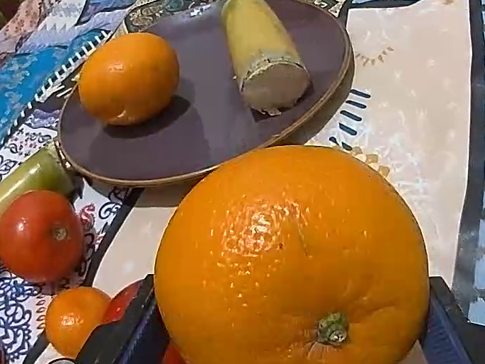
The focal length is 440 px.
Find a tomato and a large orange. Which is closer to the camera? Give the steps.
Tomato: pixel (38, 235), depth ≈ 18.2 cm
Large orange: pixel (293, 274), depth ≈ 9.0 cm
Comparison: 9.0 < 18.2
Closer: large orange
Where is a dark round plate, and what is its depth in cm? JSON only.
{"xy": [134, 146], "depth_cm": 25.0}
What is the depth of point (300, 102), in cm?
23.7
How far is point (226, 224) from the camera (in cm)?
9.5
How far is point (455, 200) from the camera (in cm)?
16.9
